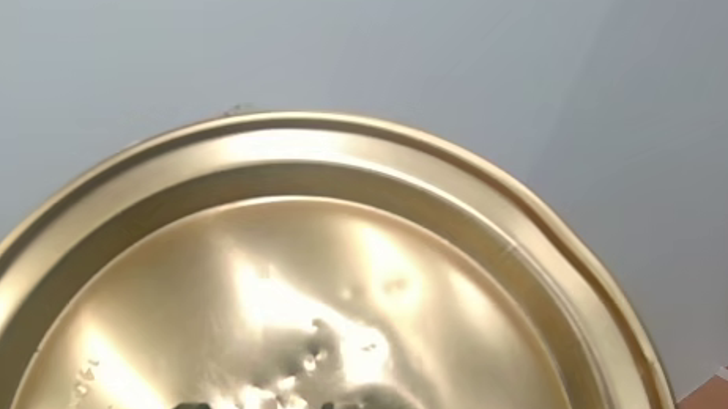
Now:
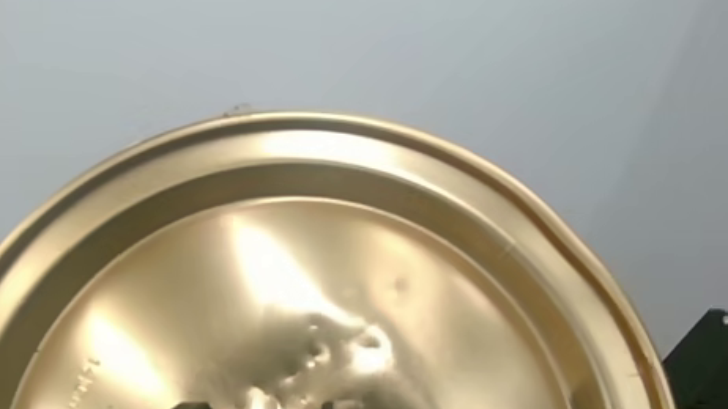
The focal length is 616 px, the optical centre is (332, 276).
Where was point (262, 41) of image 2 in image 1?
out of view
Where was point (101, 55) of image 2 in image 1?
out of view
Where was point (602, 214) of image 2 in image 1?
[595, 56]
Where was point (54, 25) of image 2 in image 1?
out of view
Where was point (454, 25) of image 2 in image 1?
out of view
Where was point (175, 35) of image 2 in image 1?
out of view
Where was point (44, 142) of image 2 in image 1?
out of view
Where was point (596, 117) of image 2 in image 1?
out of view
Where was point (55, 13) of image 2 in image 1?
out of view
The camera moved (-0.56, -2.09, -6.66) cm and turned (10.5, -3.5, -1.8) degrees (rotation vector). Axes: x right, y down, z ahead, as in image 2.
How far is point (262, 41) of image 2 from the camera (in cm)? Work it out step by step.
Match in image 1: out of view, so can't triangulate
Depth by eye ≈ 41.4 cm
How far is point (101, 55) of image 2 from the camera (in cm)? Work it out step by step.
Match in image 1: out of view, so can't triangulate
Depth by eye ≈ 38.2 cm
